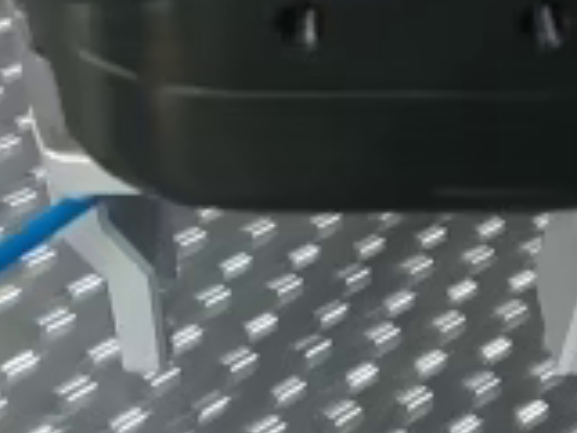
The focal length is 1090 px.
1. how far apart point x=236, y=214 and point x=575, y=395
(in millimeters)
around 100 millimeters
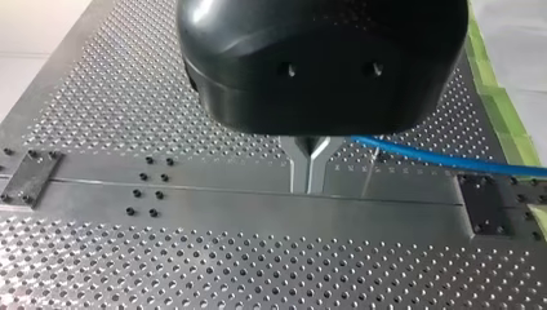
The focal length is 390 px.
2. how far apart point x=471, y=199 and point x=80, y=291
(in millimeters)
around 508 millimeters
